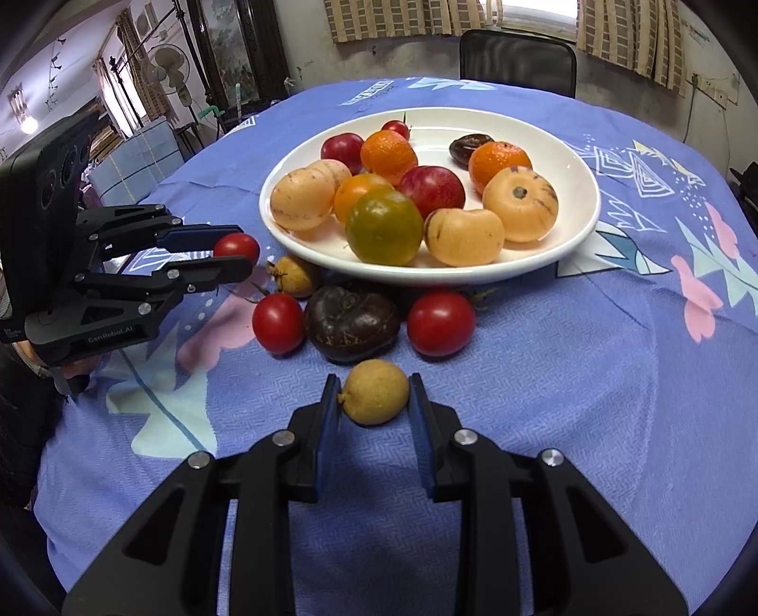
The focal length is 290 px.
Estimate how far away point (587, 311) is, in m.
0.13
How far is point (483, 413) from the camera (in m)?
0.11
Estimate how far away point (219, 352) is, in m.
0.16
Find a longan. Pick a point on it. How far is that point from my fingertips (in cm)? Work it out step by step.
Where the fingertips would meet: at (378, 390), depth ≈ 12.9 cm
Longan: at (374, 391), depth ≈ 10.7 cm
Forward = object depth − fingertip depth = 10.7 − 12.9 = -2.2 cm
Right of the fingertips ≈ -0.2 cm
Down from the fingertips ≈ -0.6 cm
Straight-line distance = √(forward² + right² + down²) = √((-2.2)² + (-0.2)² + (-0.6)²) = 2.3 cm
